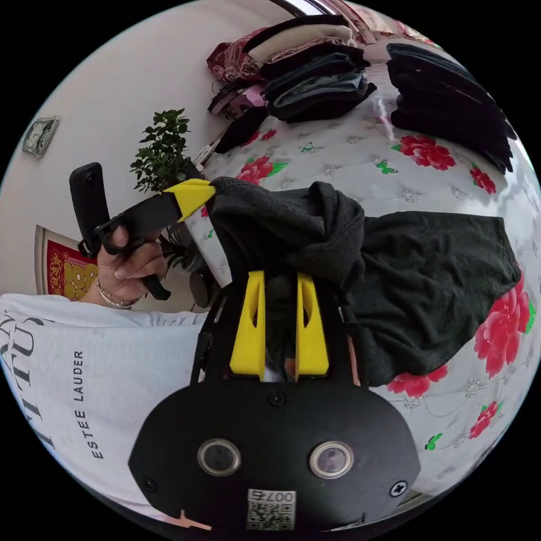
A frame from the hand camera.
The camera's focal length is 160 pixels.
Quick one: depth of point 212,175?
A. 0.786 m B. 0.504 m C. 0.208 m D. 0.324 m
A. 0.786 m
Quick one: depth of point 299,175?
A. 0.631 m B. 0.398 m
B. 0.398 m
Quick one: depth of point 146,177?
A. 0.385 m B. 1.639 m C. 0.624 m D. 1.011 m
C. 0.624 m
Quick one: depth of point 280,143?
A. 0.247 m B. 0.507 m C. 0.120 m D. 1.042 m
B. 0.507 m
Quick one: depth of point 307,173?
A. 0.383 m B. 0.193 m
A. 0.383 m
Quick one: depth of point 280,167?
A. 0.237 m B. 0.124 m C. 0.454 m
C. 0.454 m
